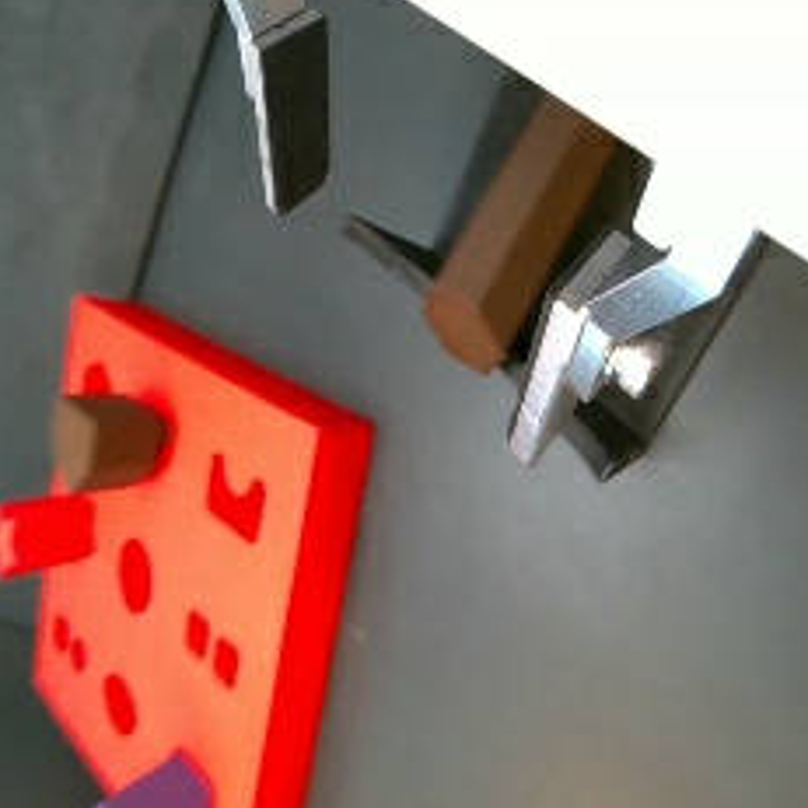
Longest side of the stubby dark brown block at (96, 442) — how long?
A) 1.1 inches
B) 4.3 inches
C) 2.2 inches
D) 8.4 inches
C

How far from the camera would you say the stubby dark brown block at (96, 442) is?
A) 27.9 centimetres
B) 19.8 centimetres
A

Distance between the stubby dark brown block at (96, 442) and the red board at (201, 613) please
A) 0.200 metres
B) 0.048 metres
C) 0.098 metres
C

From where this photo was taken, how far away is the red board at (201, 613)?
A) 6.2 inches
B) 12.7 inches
B

